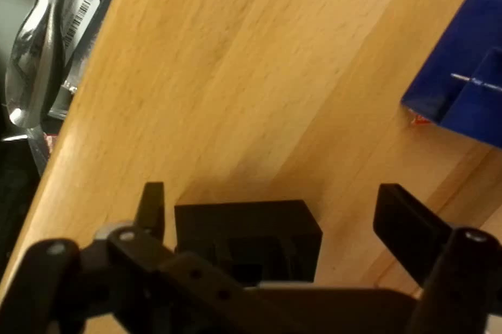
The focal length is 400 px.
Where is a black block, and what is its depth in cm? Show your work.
Pixel: (258, 237)
Endpoints: (177, 247), (321, 240)
Size in pixels = sqrt((321 - 177)^2 + (247 - 240)^2) = 144 px
True size ≈ 7.4 cm
Depth = focal length * true size / size in pixels = 400 * 7.4 / 144 = 20.6 cm
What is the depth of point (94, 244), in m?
0.120
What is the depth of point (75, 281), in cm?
10.4
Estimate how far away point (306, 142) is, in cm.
21.7
